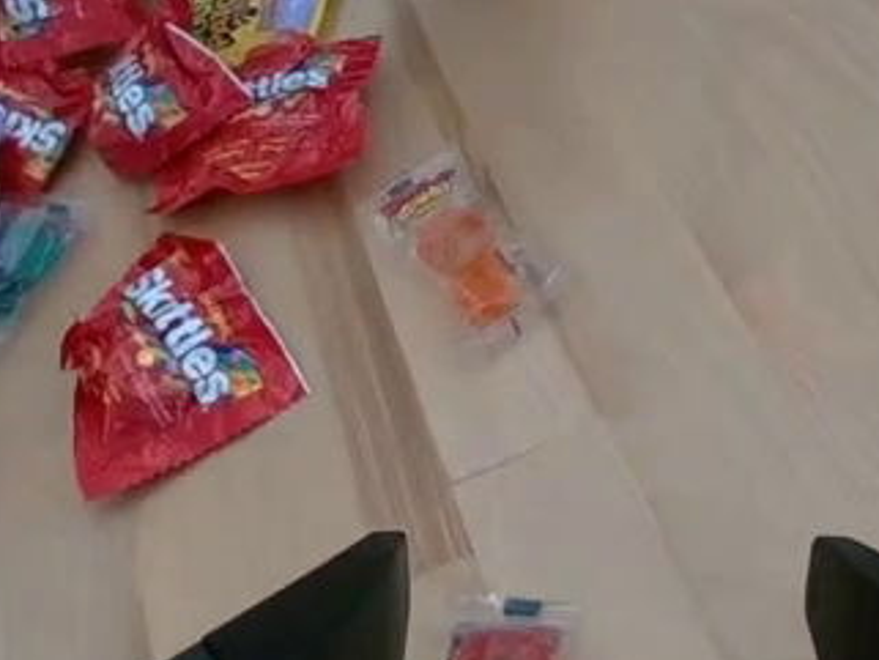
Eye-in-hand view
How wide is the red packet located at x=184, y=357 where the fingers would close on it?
Looks like 6.4 centimetres.
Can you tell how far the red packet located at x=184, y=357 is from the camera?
27.2 centimetres.
